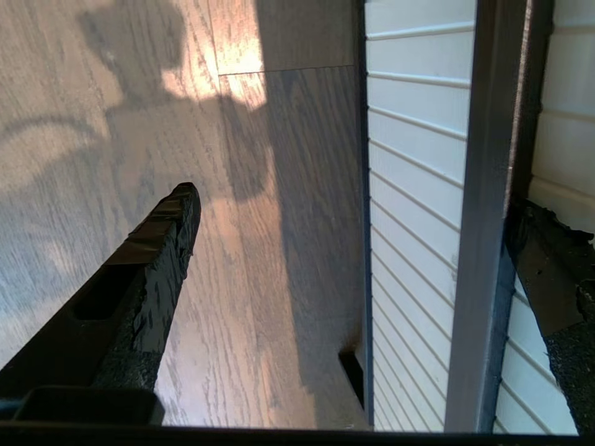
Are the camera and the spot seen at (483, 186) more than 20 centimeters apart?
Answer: nope
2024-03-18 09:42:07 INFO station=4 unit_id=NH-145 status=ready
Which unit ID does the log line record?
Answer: The log line records the unit ID NH-145.
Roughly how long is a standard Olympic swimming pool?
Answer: A standard Olympic swimming pool is 50 metres long.
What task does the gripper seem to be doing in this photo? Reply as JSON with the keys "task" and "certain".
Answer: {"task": "reaching toward a white slatted panel with a dark frame, perhaps to open or close it", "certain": false}
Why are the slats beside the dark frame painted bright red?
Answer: The slats aren't red; they are white or cream.
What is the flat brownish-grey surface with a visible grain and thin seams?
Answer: It is a wood-look plank floor.
